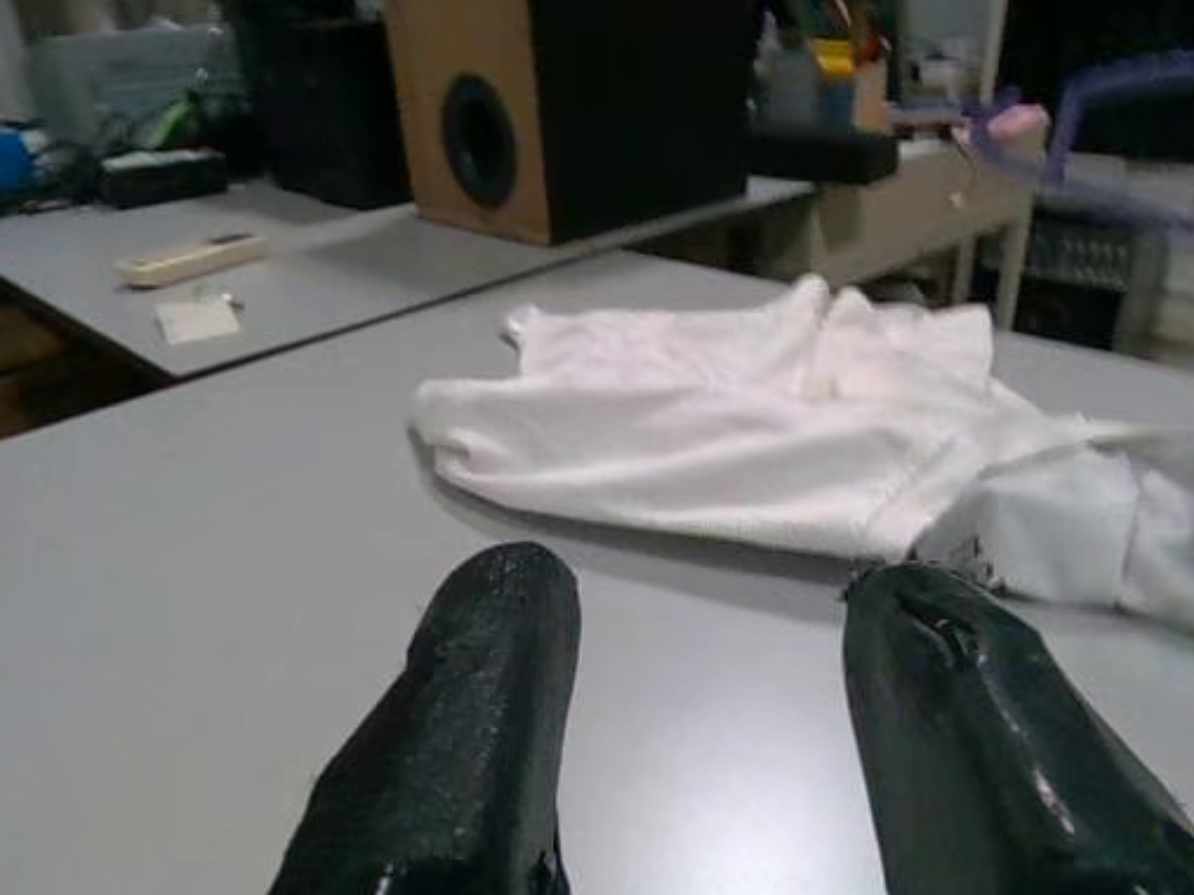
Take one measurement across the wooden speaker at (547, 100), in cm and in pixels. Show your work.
True span ~ 31.4 cm
Edges: (399, 100), (745, 100)
Span in the image = 745 - 399 = 346 px
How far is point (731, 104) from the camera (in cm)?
86.5
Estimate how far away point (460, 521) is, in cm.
41.5
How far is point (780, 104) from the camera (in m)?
1.016
